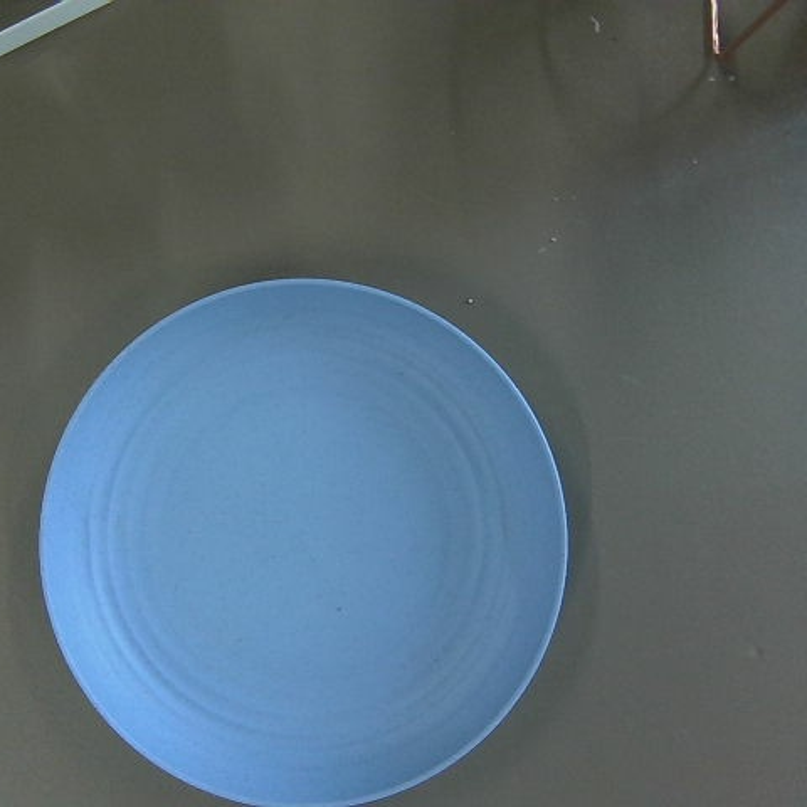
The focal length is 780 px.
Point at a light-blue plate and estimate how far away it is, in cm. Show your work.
Pixel: (303, 540)
Edge pixels: (39, 543), (567, 543)
Apparent span = 567 − 39 = 528 px
True span ≈ 23.0 cm
Depth = focal length × true span / apparent span = 780 × 23.0 / 528 = 34.0 cm
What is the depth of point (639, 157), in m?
0.368
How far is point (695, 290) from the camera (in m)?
0.364
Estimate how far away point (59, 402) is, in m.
0.365
